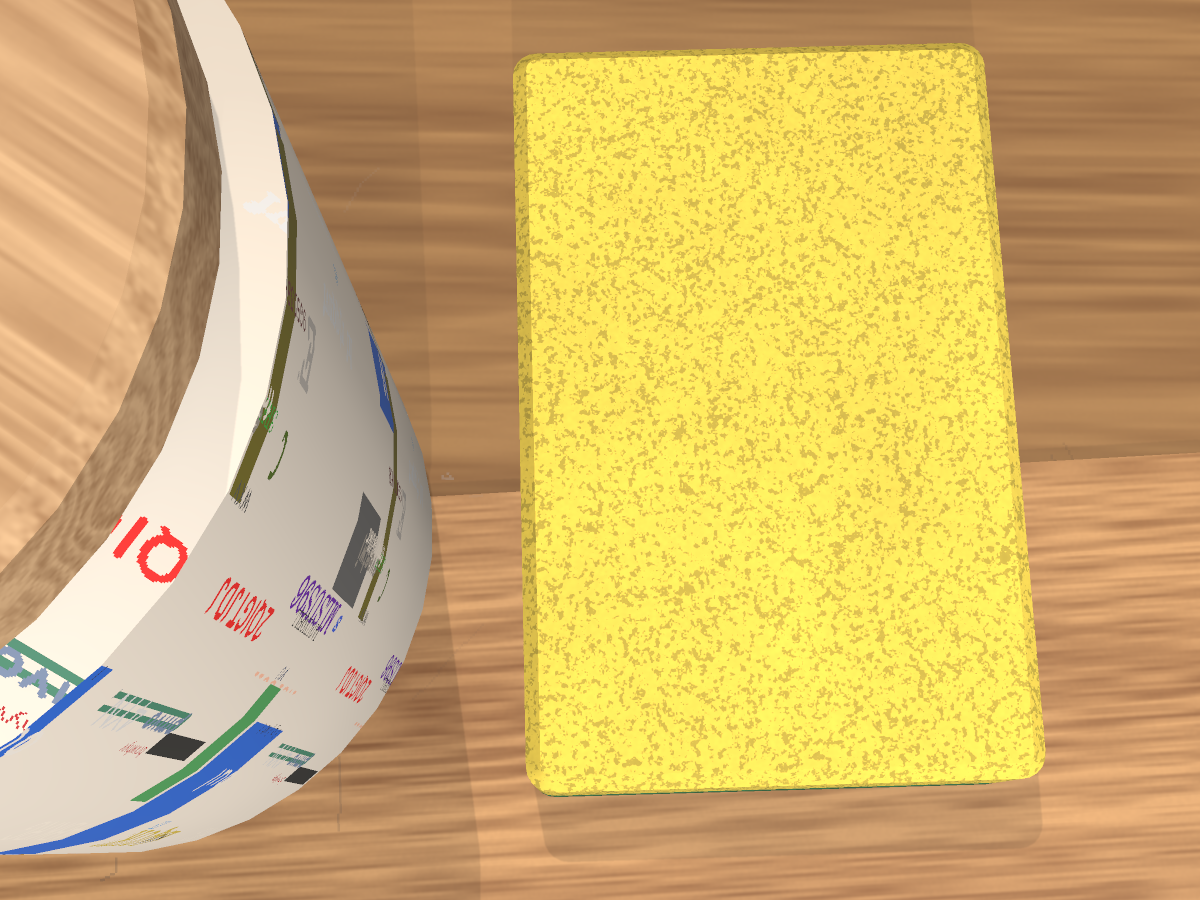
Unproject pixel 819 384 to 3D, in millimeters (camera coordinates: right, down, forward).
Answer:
(30, -9, 230)

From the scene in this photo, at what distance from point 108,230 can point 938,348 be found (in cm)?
14.7

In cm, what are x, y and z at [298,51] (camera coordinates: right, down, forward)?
(-4.9, -6.4, 26.9)

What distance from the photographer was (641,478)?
0.23 m

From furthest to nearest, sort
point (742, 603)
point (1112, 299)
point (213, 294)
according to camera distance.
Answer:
point (1112, 299) > point (742, 603) > point (213, 294)

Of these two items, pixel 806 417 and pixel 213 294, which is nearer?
pixel 213 294

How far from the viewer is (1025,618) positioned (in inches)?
8.79

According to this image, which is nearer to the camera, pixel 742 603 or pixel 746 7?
pixel 742 603

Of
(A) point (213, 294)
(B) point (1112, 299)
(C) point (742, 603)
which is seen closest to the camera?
(A) point (213, 294)

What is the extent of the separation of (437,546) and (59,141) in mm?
145

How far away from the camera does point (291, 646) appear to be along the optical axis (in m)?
0.17

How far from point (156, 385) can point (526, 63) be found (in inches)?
5.53

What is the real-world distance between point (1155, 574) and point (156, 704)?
0.16 meters

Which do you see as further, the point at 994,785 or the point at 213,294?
the point at 994,785

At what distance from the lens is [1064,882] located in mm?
239

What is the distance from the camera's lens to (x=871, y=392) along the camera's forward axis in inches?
9.06

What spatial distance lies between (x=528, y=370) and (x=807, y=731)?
0.203ft

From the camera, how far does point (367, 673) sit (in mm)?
217

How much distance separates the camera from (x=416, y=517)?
0.730 ft

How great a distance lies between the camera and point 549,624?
0.22m

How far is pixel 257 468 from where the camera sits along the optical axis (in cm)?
13.0

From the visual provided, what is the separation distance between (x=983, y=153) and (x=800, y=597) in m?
0.07

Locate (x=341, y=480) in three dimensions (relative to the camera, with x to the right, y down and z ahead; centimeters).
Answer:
(-2.5, 0.3, 16.2)
